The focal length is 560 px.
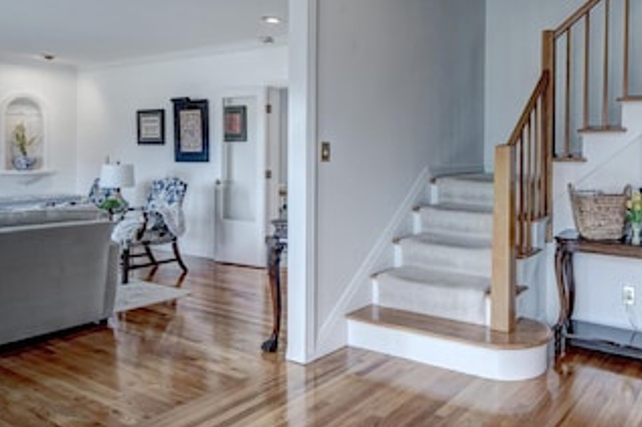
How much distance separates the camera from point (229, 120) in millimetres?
6590

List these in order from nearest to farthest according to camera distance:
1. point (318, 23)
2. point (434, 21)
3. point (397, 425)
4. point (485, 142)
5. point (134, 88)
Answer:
point (397, 425) → point (318, 23) → point (434, 21) → point (485, 142) → point (134, 88)

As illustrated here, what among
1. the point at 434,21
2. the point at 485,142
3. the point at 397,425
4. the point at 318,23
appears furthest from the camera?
the point at 485,142

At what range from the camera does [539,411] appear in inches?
102

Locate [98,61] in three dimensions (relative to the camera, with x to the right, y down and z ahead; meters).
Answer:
(-2.82, -2.04, 7.91)

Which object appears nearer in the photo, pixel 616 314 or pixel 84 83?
pixel 616 314

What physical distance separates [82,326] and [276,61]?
3172 mm

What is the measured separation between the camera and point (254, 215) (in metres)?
6.45

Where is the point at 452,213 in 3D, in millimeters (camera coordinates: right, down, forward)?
(951, -5, 3909)

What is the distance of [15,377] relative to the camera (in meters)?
3.50

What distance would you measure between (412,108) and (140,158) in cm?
469

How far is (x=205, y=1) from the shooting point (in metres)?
4.65

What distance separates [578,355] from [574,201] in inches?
36.3

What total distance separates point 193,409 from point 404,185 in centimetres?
195

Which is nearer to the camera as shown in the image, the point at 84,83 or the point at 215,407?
the point at 215,407

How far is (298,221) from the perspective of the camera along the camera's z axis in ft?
10.9

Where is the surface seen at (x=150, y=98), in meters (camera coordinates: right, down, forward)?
(-2.05, -1.49, 7.50)

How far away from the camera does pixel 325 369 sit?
3279 millimetres

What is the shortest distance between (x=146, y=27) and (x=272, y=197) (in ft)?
6.91

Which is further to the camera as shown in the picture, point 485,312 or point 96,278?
point 96,278

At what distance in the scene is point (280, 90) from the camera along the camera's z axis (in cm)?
632

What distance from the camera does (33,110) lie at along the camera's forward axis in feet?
27.0

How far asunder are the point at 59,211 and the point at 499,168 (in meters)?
2.95
